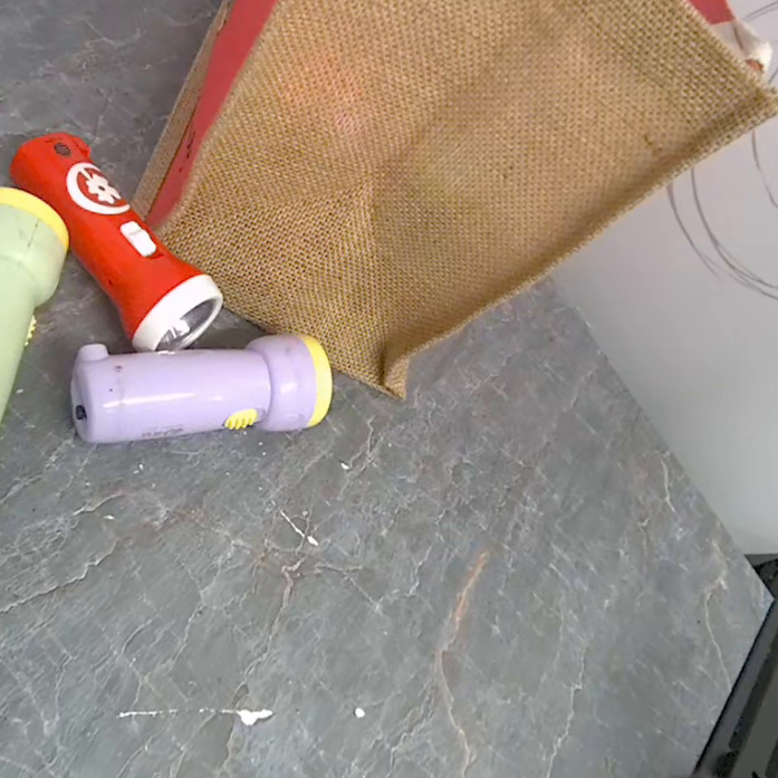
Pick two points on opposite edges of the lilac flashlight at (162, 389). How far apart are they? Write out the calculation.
Physical size ≈ 12.3 cm
Opposite edges: (70, 394), (331, 382)
Apparent size = √((331 − 70)² + (394 − 382)²) = 261 px
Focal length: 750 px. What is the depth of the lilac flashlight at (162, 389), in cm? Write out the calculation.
Depth = focal length × physical size ÷ apparent size = 750 × 12.3 ÷ 261 = 35.3 cm
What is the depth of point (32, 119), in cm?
40.4
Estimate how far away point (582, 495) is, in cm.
50.3
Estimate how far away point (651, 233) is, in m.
0.604
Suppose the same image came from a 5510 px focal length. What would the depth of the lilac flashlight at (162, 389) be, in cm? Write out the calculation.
Depth = focal length × physical size ÷ apparent size = 5510 × 12.3 ÷ 261 = 259.7 cm
